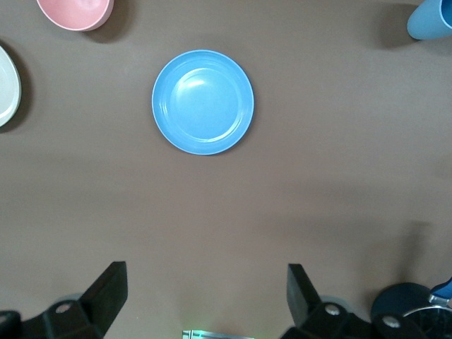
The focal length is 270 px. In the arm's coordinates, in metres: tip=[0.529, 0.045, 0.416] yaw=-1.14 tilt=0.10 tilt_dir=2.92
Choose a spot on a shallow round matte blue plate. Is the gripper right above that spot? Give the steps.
Shallow round matte blue plate: at (203, 98)
Going straight down, the gripper lands at: (232, 160)
Offset right in the image ≈ -0.057 m
Offset up in the image ≈ 0.127 m
Image right, in the arm's axes = (cos(yaw), sin(yaw)) = (cos(-1.14), sin(-1.14)) = (0.418, -0.909)
Image up, in the arm's axes = (-sin(yaw), cos(yaw)) = (0.909, 0.418)
Move = offset right · image right + offset up · image up = -0.057 · (0.418, -0.909) + 0.127 · (0.909, 0.418) = (0.092, 0.105) m
Goal = tip + move = (0.529, 0.045) + (0.092, 0.105) = (0.621, 0.150) m
Length of the move = √(0.092² + 0.105²) = 0.140 m
Lined up (within 0.02 m)? 0.140 ≥ 0.02, so no
